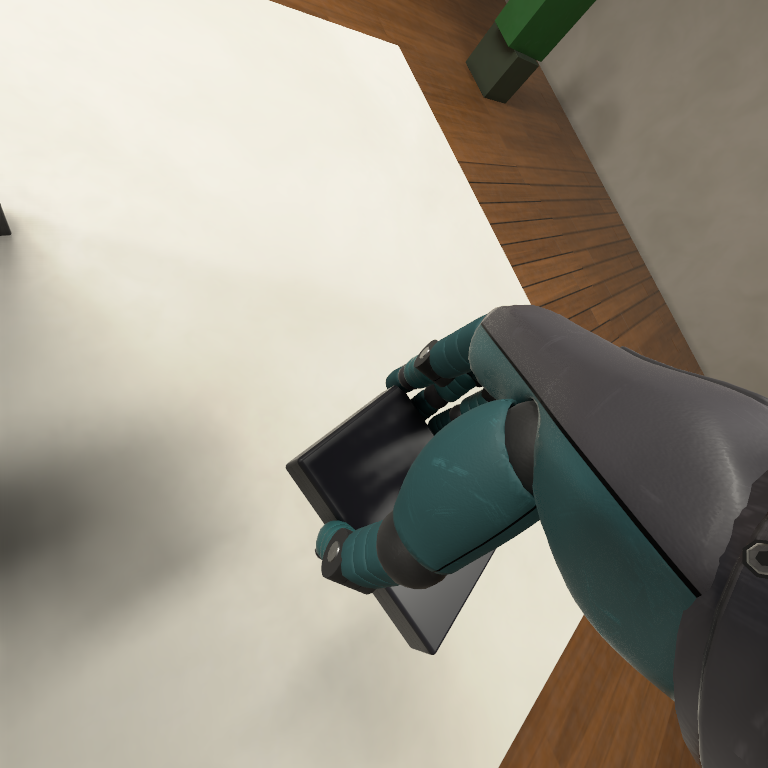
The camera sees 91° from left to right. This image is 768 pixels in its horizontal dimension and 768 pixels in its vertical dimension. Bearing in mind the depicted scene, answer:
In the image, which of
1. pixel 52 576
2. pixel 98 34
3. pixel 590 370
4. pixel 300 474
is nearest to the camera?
pixel 590 370

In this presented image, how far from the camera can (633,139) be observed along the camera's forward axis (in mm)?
3319

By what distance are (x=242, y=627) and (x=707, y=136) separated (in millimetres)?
4381

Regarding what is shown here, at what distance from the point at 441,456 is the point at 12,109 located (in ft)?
1.581

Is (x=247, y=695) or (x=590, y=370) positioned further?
(x=247, y=695)

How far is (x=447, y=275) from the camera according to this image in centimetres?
58.8

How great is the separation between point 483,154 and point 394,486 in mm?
2787

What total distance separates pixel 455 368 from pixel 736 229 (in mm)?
4228

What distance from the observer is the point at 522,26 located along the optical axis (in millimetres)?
2317

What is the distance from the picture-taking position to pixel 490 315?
123mm

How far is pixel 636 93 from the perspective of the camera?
126.36 inches

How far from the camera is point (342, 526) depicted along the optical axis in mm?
144

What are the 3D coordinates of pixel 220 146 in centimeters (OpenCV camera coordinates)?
(-18.7, -27.2, 42.9)

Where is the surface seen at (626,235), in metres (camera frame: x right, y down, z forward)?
(2.267, -1.388, 3.499)

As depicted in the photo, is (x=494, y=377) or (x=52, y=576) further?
(x=52, y=576)

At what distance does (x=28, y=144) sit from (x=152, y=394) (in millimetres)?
242

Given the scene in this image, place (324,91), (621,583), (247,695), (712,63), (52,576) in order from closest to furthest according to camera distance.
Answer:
1. (621,583)
2. (52,576)
3. (247,695)
4. (324,91)
5. (712,63)

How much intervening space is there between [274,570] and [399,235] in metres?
0.460

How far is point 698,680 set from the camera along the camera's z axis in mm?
44

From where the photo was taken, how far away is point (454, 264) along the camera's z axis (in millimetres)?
607

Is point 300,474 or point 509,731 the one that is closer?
point 300,474

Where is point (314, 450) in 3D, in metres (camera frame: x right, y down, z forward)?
(-0.029, 0.028, 0.155)

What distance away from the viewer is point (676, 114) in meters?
3.075
